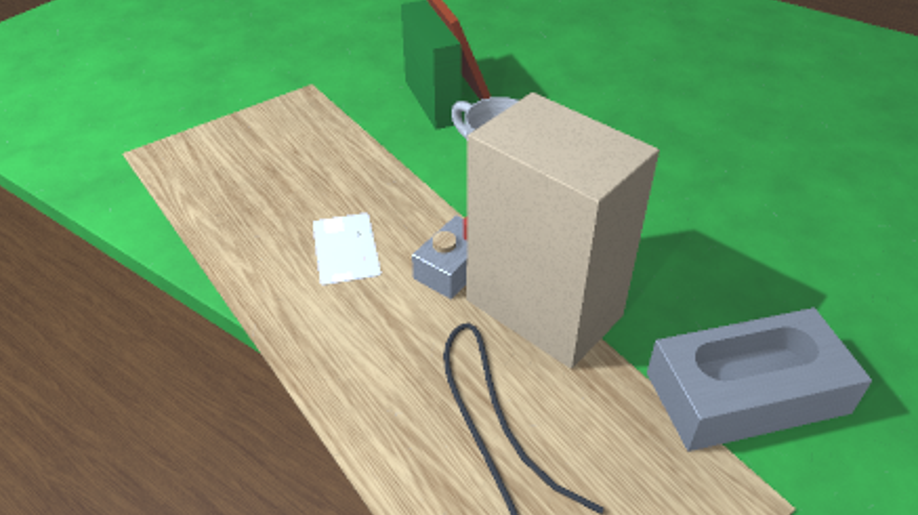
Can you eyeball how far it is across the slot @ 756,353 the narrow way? 1.4 in.
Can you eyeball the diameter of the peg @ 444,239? 0.8 in.
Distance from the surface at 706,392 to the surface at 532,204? 7.1 in.
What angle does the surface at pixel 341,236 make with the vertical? 90°.
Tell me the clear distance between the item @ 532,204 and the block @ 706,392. 1.8 in.
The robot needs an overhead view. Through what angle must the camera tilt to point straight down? 45°.
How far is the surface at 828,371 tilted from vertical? 89°.
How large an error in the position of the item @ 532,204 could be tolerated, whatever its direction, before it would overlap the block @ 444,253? 0.5 in.
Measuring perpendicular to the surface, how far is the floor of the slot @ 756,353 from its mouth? 1.0 in.
